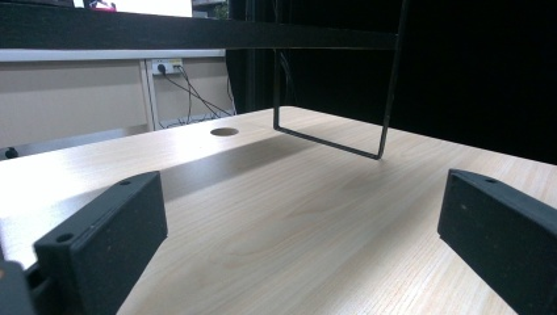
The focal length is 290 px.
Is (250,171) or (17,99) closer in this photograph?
(250,171)

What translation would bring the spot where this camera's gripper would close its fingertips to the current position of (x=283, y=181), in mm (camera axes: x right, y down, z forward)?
(-4, 20, 220)

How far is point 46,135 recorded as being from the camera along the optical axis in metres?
1.336

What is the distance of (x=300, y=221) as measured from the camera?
26.1 centimetres

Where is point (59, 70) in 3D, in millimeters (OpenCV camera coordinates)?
(-994, -400, 1287)

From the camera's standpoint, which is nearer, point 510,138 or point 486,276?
point 486,276

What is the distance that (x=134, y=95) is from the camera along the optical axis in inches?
60.46

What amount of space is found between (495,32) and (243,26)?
101.2cm

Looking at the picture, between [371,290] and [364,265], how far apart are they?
2.3cm

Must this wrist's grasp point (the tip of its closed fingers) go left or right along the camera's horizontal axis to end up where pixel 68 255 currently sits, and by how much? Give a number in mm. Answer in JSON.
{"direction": "left", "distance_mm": 48}

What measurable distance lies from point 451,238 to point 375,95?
1.183 m

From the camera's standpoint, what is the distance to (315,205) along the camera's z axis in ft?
0.940

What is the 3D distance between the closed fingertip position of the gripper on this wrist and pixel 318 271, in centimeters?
11.8

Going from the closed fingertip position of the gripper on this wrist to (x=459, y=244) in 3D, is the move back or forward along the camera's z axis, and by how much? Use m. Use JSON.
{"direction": "back", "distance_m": 0.026}

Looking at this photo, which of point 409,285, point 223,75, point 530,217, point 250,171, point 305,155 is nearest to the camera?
point 530,217

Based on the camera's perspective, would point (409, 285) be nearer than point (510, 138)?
Yes

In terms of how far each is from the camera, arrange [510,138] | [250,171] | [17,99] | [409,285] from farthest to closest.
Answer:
[17,99]
[510,138]
[250,171]
[409,285]

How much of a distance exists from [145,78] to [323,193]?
4.996ft

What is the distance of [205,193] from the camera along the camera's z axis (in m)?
0.302

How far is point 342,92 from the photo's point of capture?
129.5 centimetres

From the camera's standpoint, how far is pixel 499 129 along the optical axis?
35.99 inches

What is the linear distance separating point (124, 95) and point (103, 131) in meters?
0.222

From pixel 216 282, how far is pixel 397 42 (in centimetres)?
33.0

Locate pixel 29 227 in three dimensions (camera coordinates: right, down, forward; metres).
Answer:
(-0.209, 0.059, 0.238)

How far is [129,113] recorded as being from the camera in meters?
1.550

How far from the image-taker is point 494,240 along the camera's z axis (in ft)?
0.243

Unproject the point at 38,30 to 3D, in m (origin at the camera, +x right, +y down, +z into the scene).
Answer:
(-0.094, -0.050, 0.111)
